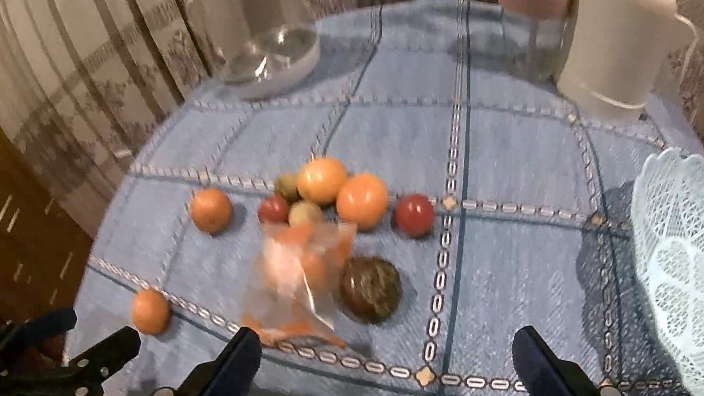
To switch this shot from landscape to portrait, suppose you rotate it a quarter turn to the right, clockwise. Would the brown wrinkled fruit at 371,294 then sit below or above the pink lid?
above
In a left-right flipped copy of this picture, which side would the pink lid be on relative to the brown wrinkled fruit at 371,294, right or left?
left
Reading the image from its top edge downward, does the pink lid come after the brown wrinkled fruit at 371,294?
no
